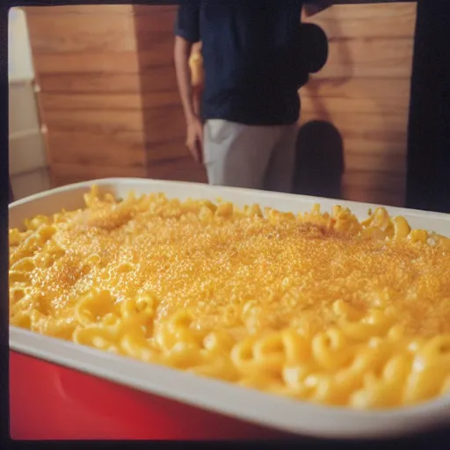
How much distance separates the camera from the khaki pant? No need to be exact. Reply in plain English.
That's 3.2 m.
